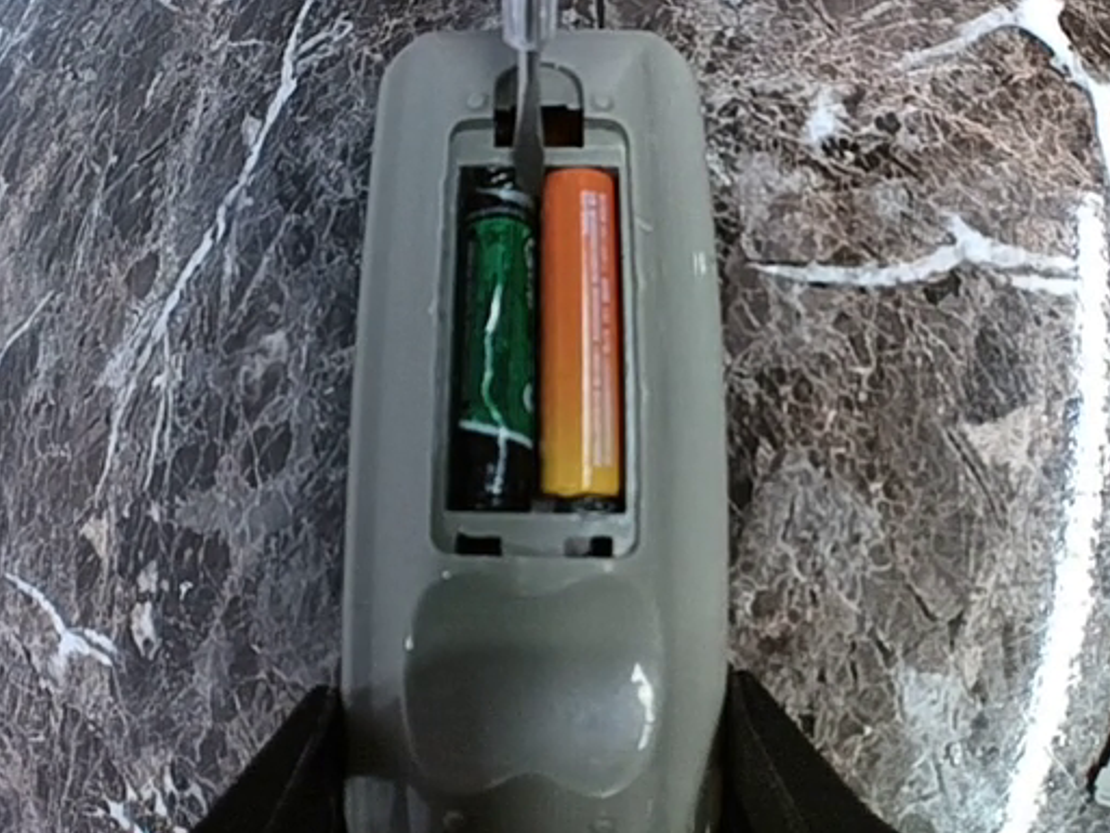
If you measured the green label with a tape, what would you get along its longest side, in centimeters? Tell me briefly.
My estimate is 2.9 centimeters.

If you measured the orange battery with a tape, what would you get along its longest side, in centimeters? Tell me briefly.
I'd put the orange battery at 4.2 centimeters.

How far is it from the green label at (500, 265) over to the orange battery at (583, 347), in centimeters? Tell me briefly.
That's roughly 1.5 centimeters.

